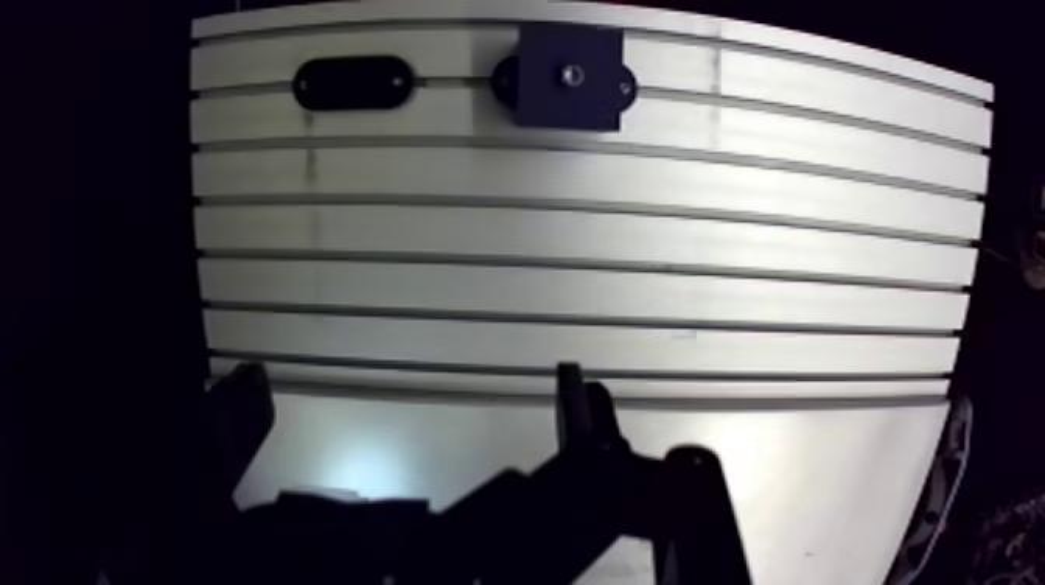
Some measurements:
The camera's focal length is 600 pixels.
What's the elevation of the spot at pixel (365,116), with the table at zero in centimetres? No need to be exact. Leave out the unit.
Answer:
0
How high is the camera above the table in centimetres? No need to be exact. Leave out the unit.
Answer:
50
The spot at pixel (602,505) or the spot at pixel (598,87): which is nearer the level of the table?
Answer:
spot at pixel (598,87)
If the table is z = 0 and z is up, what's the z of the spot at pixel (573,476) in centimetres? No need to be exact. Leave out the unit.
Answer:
40
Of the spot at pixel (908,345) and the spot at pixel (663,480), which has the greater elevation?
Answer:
spot at pixel (663,480)
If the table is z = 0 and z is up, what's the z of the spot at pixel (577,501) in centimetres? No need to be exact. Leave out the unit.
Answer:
41
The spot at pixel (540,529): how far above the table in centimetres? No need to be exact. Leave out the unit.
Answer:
42
